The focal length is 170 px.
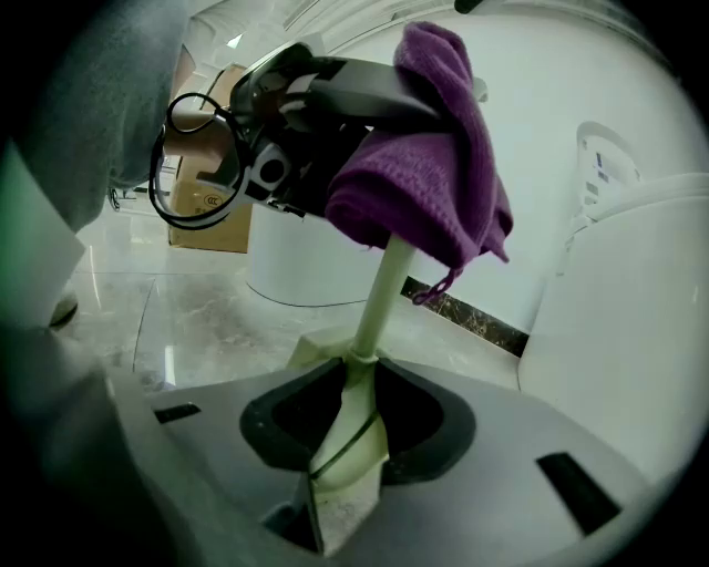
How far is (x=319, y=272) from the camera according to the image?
0.37 m

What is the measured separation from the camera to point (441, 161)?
0.07 meters

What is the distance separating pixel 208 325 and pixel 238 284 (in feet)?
0.55

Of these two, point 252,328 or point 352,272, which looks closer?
point 252,328

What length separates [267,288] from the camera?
0.35 m

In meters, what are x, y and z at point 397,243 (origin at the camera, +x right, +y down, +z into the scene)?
(0.018, -0.015, 0.070)

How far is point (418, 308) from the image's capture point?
67.6cm

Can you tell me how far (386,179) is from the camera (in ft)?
0.20

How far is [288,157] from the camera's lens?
0.11 meters

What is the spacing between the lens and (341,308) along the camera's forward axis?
435 millimetres

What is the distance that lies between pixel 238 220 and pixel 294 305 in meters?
0.41

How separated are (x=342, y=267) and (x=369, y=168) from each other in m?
0.34

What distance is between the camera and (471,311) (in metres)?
0.59

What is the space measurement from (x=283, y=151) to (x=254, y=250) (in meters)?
0.29

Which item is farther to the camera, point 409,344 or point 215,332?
point 409,344

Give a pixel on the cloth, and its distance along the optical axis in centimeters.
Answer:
(433, 166), 6.4 centimeters

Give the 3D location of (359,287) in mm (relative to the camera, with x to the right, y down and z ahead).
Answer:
(9, 26, 474)

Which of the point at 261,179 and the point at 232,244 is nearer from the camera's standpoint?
the point at 261,179
